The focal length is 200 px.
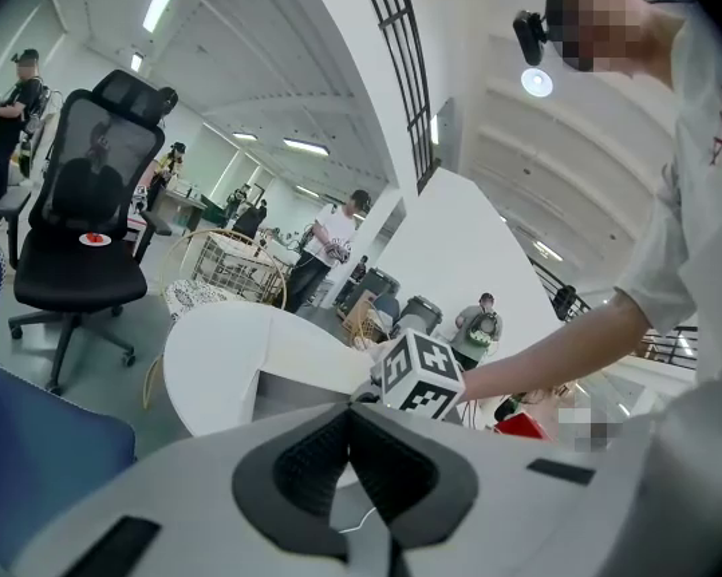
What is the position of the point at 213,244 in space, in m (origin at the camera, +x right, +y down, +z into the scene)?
(-1.272, -0.407, 1.507)

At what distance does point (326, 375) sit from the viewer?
0.312 m

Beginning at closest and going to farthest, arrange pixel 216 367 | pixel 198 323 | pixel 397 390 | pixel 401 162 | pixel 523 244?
pixel 397 390 → pixel 216 367 → pixel 198 323 → pixel 401 162 → pixel 523 244

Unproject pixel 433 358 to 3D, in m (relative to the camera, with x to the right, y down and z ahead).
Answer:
(0.077, 0.072, 0.200)

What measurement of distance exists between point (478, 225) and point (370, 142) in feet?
8.023

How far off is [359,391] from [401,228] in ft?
13.361

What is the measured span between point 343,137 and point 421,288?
3.002 m

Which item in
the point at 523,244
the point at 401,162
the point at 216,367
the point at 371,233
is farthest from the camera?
the point at 523,244

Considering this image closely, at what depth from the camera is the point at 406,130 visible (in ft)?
7.672

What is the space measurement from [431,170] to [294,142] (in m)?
2.914

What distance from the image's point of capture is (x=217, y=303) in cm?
42.2

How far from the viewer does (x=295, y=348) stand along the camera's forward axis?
32.5cm

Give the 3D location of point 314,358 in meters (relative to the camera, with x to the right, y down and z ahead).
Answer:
(-0.082, 0.122, 0.335)

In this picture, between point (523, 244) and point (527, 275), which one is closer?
point (527, 275)

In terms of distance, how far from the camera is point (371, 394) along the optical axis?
10.43 inches

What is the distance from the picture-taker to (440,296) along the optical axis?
3.630m

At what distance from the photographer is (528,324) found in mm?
3128

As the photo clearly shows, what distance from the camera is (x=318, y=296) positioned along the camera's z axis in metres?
3.370

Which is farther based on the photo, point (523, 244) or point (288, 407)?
point (523, 244)

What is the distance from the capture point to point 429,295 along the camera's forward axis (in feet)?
12.097

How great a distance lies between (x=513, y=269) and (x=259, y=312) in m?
4.181

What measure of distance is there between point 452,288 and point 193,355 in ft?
12.660

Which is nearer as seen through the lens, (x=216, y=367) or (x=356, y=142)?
(x=216, y=367)
